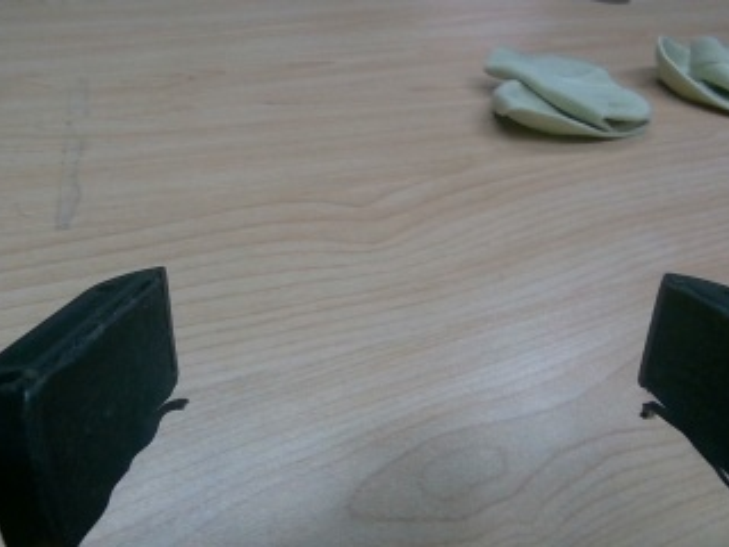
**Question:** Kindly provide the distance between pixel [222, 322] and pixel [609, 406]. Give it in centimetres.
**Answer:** 12.4 centimetres.

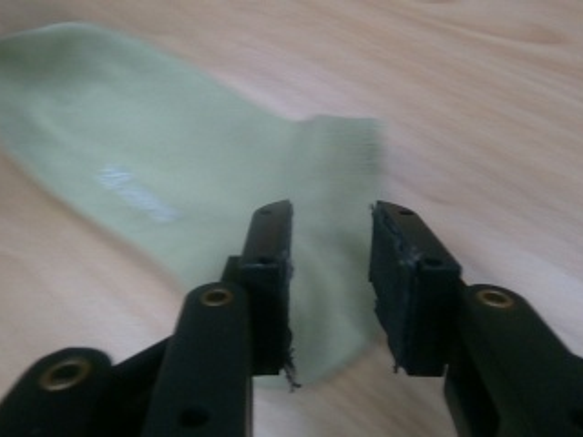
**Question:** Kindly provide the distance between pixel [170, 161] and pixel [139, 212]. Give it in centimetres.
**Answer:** 2.6 centimetres.

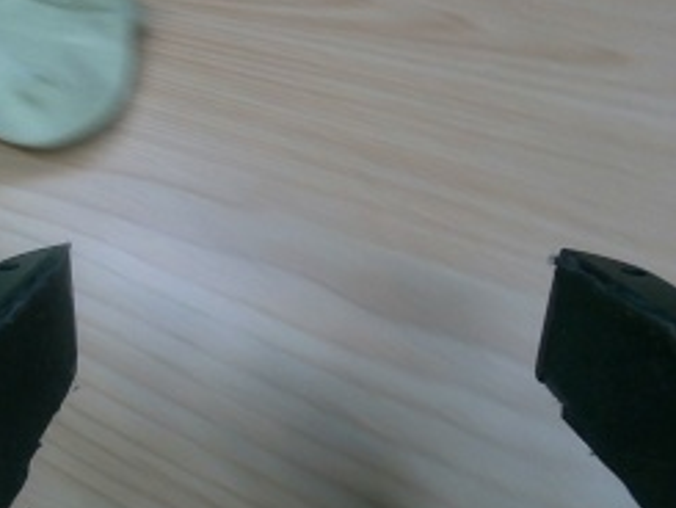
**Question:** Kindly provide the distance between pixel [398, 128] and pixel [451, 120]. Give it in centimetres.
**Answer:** 1.6 centimetres.

